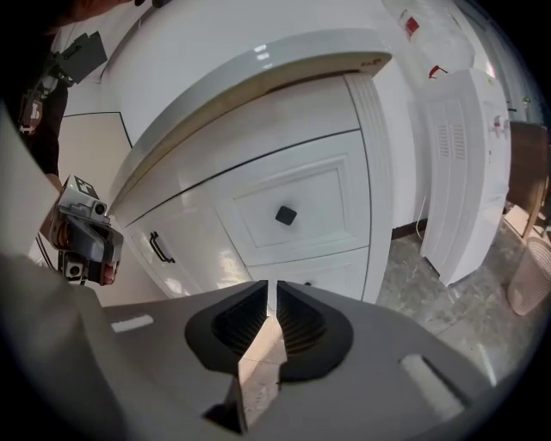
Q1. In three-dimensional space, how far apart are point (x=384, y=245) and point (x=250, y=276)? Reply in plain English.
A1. The segment joining point (x=384, y=245) and point (x=250, y=276) has a length of 33.4 cm.

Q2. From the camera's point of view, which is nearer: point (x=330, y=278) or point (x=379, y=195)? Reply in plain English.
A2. Of point (x=330, y=278) and point (x=379, y=195), nearest the camera position is point (x=379, y=195).

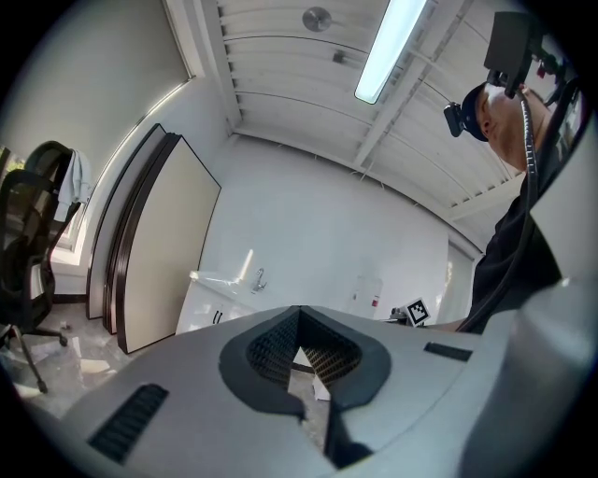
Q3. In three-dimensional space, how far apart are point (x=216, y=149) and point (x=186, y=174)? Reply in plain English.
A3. The segment joining point (x=216, y=149) and point (x=186, y=174) has a length of 100.4 cm.

